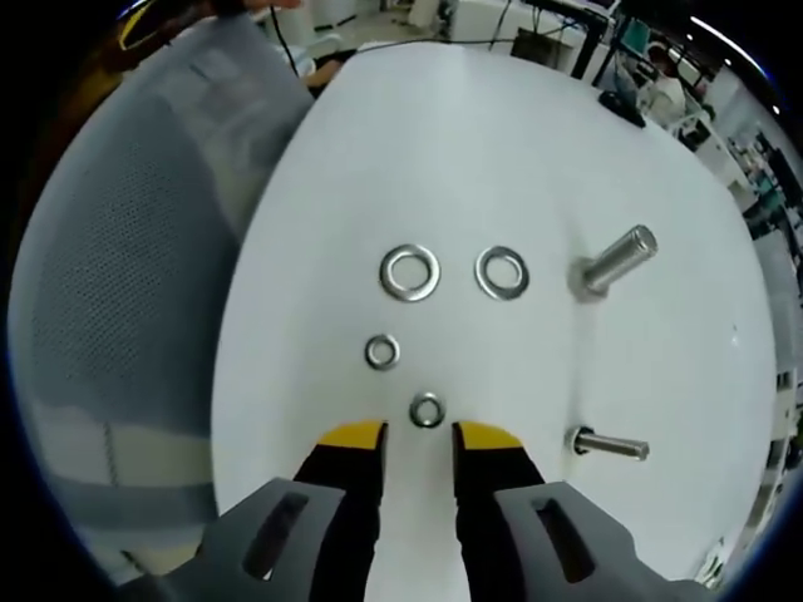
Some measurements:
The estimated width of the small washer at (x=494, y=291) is 3.5 centimeters.
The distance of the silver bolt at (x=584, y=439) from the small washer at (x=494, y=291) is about 10.6 centimeters.
